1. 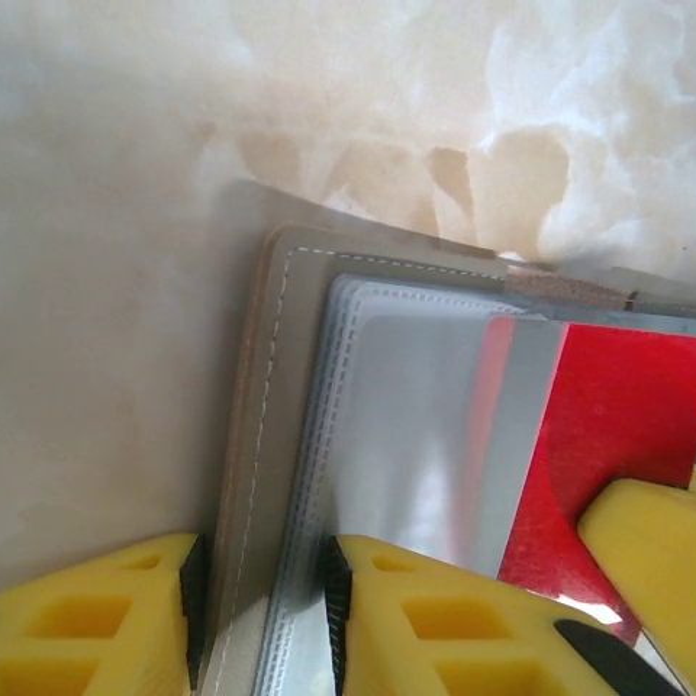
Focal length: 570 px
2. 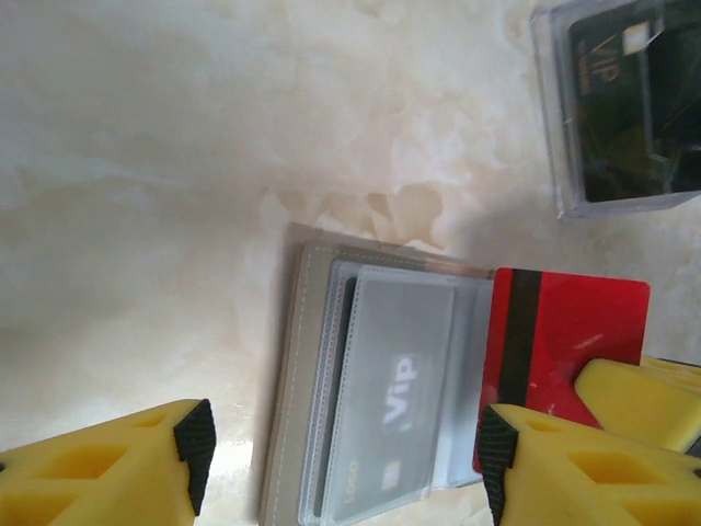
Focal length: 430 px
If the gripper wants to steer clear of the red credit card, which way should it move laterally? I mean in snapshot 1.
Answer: left
